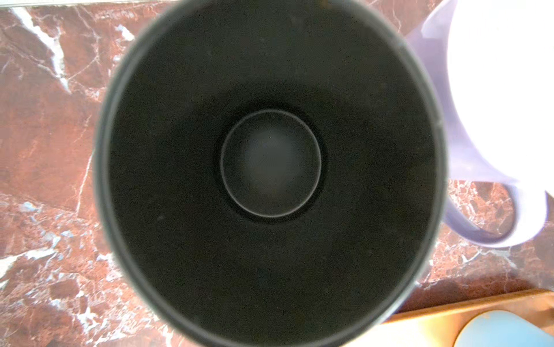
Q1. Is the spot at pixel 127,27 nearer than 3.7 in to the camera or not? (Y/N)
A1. N

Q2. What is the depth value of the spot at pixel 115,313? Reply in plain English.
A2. The depth of the spot at pixel 115,313 is 5.8 in.

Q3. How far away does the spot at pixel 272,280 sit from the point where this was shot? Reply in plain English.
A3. The scene depth at the spot at pixel 272,280 is 3.4 in.

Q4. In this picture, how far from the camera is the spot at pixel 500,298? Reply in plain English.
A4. Looking through the camera, the spot at pixel 500,298 is about 6.2 in away.

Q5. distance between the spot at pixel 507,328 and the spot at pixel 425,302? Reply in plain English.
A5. Going straight from the spot at pixel 507,328 to the spot at pixel 425,302 covers 2.7 in.

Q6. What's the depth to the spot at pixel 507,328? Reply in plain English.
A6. The spot at pixel 507,328 has a depth from the camera of 6.4 in.

